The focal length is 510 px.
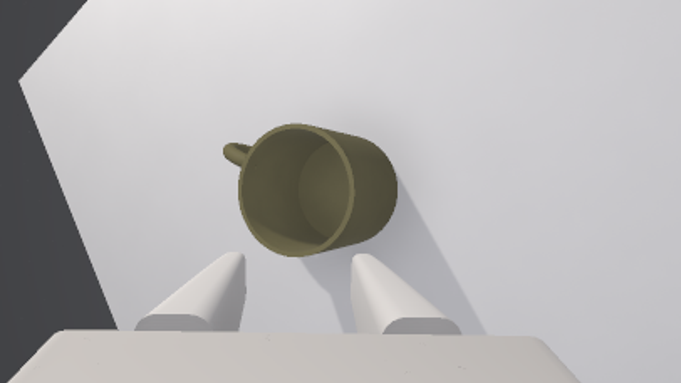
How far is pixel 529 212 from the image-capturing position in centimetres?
32.2

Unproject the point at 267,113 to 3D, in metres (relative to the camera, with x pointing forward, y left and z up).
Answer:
(0.399, 0.058, 0.062)

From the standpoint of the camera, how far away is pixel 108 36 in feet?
1.546

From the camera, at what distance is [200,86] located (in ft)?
1.397

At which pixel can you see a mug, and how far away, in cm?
(312, 188), 37.8 cm

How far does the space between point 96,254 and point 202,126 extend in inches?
7.06

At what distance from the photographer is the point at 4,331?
6.115 ft

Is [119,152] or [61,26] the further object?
[61,26]

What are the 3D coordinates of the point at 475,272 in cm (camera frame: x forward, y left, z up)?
(33.5, -8.7, -5.3)

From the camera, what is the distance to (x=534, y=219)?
321 millimetres

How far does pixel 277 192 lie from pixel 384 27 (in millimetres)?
137

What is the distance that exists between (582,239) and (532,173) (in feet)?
0.156

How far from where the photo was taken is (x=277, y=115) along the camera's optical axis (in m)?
0.395

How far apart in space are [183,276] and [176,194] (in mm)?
73

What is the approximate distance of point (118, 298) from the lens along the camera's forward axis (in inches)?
18.47

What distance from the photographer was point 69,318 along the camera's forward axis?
1703mm
